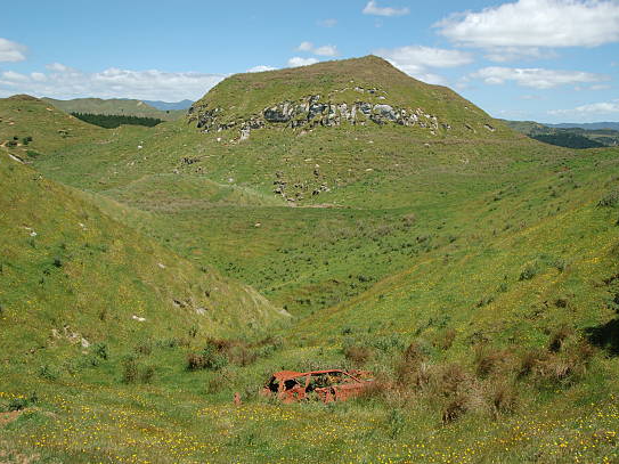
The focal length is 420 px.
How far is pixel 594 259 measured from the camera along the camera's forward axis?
17154mm

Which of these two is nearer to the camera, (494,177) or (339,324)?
(339,324)

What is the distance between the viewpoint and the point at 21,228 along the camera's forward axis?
22283mm

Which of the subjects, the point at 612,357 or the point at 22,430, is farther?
the point at 612,357

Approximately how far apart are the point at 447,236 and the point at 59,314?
33.3 metres

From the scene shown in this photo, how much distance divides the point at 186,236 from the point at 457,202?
3676 cm

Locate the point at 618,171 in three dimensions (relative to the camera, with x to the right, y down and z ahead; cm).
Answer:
(2846, -556, 3749)

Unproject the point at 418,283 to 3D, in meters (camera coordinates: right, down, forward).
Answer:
(6.95, 3.25, 26.18)

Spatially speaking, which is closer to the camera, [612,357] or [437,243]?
[612,357]

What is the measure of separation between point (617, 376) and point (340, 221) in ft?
161

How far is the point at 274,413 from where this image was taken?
12.6m

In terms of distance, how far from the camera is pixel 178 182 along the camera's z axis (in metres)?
78.1

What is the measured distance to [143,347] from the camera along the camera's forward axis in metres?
19.6

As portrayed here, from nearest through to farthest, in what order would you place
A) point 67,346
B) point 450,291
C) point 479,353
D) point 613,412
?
point 613,412 → point 479,353 → point 67,346 → point 450,291

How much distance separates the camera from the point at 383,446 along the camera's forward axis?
386 inches

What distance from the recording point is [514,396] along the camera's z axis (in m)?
11.1

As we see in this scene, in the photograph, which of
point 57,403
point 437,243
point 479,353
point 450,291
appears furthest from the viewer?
point 437,243

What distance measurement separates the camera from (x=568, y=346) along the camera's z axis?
12.6 metres

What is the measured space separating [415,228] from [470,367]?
121 ft

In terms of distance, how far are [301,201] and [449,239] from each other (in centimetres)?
4368

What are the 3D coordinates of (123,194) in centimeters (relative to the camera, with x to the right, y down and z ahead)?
(-3252, -660, 7399)

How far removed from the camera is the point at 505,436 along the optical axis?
9210 mm

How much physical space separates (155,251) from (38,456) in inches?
865
